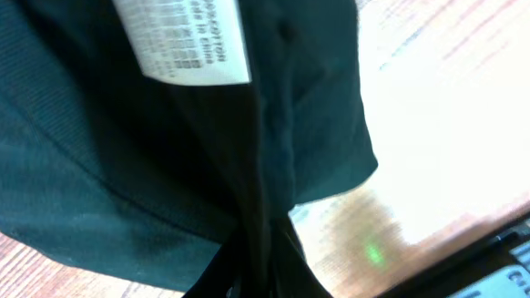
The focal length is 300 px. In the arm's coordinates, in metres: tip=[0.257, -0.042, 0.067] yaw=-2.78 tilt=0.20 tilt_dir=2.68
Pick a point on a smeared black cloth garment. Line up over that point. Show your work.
Smeared black cloth garment: pixel (144, 175)
Where the gripper would land: (238, 119)
Offset right in the image ~ -0.048 m
Offset up in the image ~ -0.017 m
Image right, in the arm's axes = (cos(yaw), sin(yaw)) = (cos(-2.78), sin(-2.78)) = (-0.935, -0.354)
Image up, in the arm's axes = (-sin(yaw), cos(yaw)) = (0.354, -0.935)
Move = offset right * image right + offset up * image up = -0.048 * (-0.935, -0.354) + (-0.017) * (0.354, -0.935) = (0.039, 0.033) m
New position = tip + move = (0.257, -0.042) + (0.039, 0.033) = (0.296, -0.009) m
Distance to move = sqrt(0.039**2 + 0.033**2) = 0.051 m
Already lined up (within 0.02 m)? 0.051 >= 0.02, so no
